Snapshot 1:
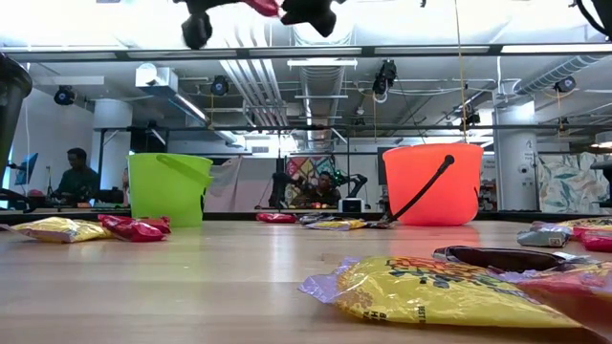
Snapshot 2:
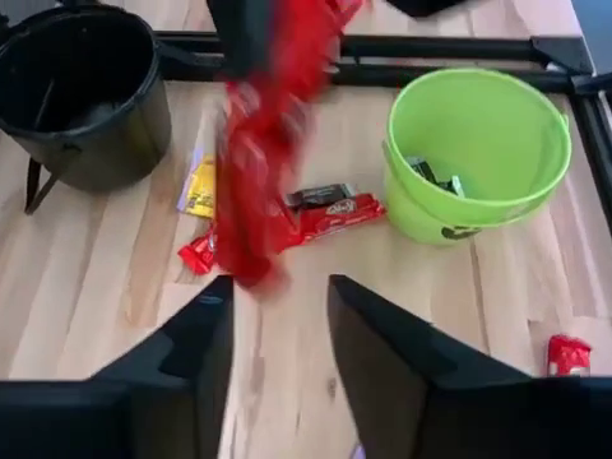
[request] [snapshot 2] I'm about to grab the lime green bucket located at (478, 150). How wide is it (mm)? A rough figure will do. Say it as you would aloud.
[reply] One hundred forty-six millimetres.
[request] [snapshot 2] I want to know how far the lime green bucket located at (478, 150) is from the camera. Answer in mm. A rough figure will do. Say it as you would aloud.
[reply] Four hundred twenty-nine millimetres.
